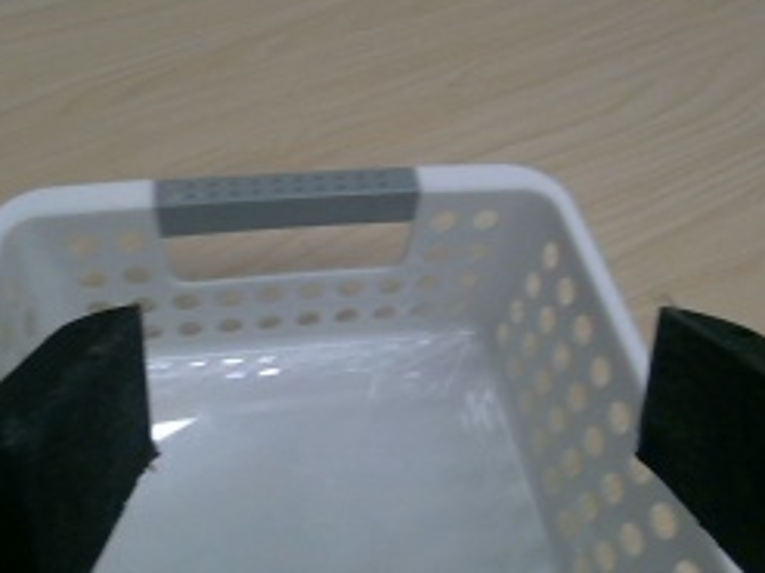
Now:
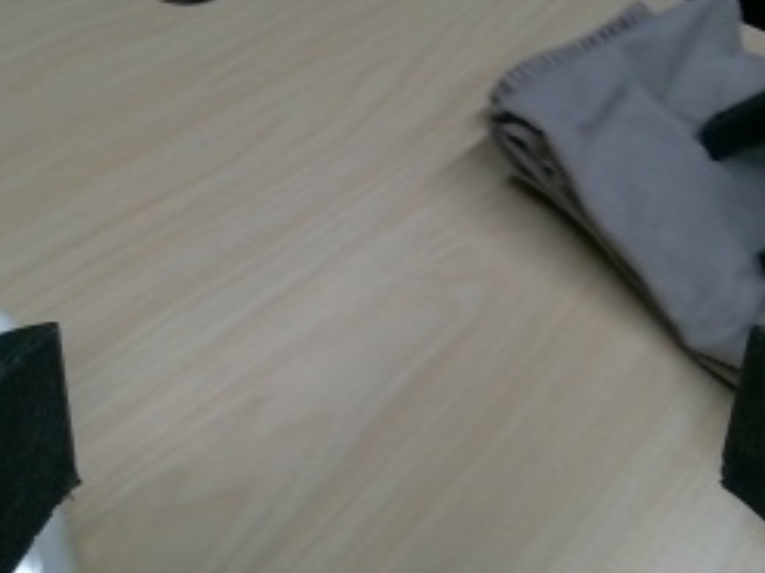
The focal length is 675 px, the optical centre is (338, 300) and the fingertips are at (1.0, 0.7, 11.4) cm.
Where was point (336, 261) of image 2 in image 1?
[711, 218]
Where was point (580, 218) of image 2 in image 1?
out of view
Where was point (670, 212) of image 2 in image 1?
out of view
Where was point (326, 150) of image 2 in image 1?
[695, 119]
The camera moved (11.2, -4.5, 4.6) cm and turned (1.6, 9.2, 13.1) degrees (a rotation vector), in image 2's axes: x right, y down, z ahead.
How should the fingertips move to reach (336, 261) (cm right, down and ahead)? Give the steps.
Same point in image 1: (711, 218)
Lens distortion: small
With the camera's turn undone = (711, 218) rotated by (-1.6, -9.2, -13.1) degrees = (556, 177)
Shift in x = 556 - 336 = 220 px
Pixels from centre = 556 - 338 = 218 px
Depth = (focal length · move right - pixels from centre · move ahead) / shift = (675 · 11.2 - 218 · 4.6) / 220 = (7560 - 1002.8) / 220 = 6557.2 / 220 = 29.8 cm
Right of the camera = (x - centre x) · depth / focal length = (336 - 338) · 29.8 / 675 = -0.1 cm
Down from the camera = (y - centre y) · depth / focal length = (261 - 300) · 29.8 / 675 = -1.7 cm
Offset = (right, down, depth) - fingertips = (-0.1, -1.7, 29.8) - (1.0, 0.7, 11.4) = (-1.1, -2.4, 18.4) cm
Between the fingers? no
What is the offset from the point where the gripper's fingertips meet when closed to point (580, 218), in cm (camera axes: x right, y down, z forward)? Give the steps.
Same point in image 1: out of view, so can't triangulate
Estimated depth ≈ 29.7 cm
Right of the camera = (x - centre x) · depth / focal length = (580 - 338) · 29.7 / 675 = 10.6 cm
Down from the camera = (y - centre y) · depth / focal length = (218 - 300) · 29.7 / 675 = -3.6 cm
Offset = (right, down, depth) - fingertips = (10.6, -3.6, 29.7) - (1.0, 0.7, 11.4) = (9.6, -4.3, 18.3) cm
Between the fingers? no
